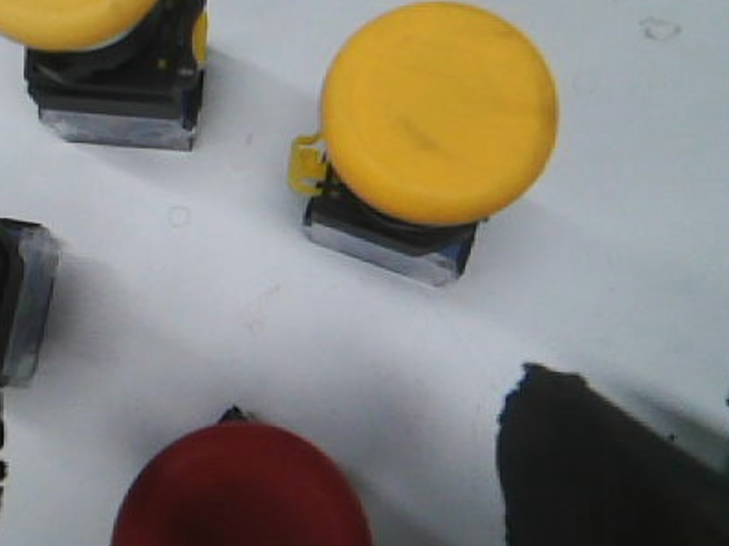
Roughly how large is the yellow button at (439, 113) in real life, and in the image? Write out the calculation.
Actual span ≈ 3.7 cm
Edges: (323, 113), (555, 113)
Apparent span = 555 − 323 = 232 px
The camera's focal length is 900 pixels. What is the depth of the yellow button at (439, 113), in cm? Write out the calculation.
Distance from the camera = focal length × actual span / apparent span = 900 × 3.7 / 232 = 14.4 cm
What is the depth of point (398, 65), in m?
0.15
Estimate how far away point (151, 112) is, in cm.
19.7
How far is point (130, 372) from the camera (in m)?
0.21
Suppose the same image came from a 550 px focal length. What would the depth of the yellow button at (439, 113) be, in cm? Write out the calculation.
Distance from the camera = focal length × actual span / apparent span = 550 × 3.7 / 232 = 8.8 cm
